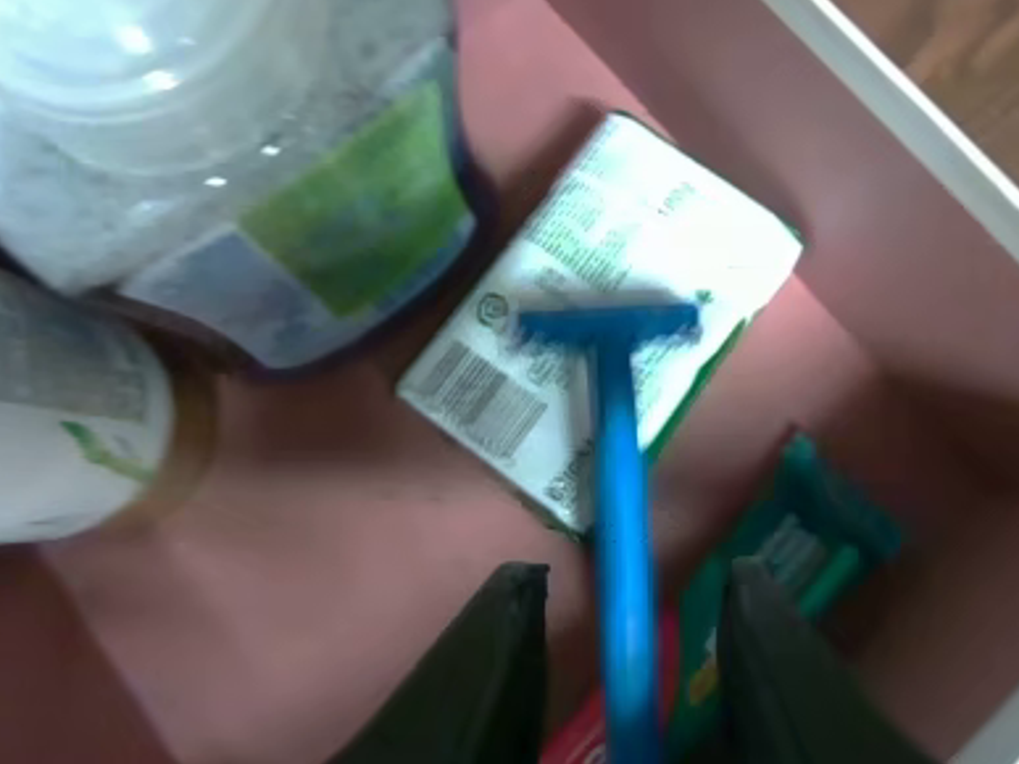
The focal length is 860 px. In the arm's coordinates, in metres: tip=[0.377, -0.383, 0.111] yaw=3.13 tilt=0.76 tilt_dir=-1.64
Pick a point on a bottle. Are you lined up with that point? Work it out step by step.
Bottle: at (204, 159)
Where the gripper would land if lowered vertically: (579, 585)
Gap right in the image ~ -0.055 m
Gap up in the image ~ 0.056 m
Image right, in the arm's axes = (cos(yaw), sin(yaw)) = (cos(3.13), sin(3.13)) = (-1.000, 0.012)
Image up, in the arm's axes = (-sin(yaw), cos(yaw)) = (-0.012, -1.000)
Move = gap right * image right + gap up * image up = -0.055 * (-1.000, 0.012) + 0.056 * (-0.012, -1.000) = (0.054, -0.057) m
Target = tip + move = (0.377, -0.383) + (0.054, -0.057) = (0.431, -0.440) m
Length of the move = sqrt(0.054**2 + (-0.057)**2) = 0.079 m
Lined up (within 0.02 m)? 0.079 >= 0.02, so no
